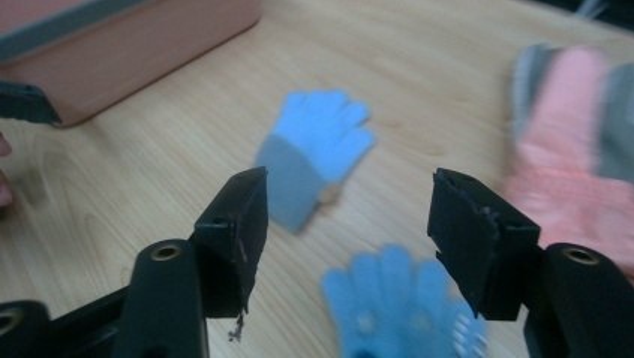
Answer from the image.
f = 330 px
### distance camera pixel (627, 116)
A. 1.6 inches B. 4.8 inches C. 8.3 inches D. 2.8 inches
C.

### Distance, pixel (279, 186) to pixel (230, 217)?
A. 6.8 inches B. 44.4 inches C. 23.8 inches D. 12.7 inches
A.

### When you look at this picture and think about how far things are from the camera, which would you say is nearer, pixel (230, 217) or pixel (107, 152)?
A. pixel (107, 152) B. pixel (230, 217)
B.

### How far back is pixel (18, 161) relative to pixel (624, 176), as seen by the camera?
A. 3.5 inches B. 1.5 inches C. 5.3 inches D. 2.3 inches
A.

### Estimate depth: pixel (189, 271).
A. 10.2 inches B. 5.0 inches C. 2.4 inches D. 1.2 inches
C.

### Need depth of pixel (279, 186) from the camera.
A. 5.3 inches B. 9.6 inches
B.

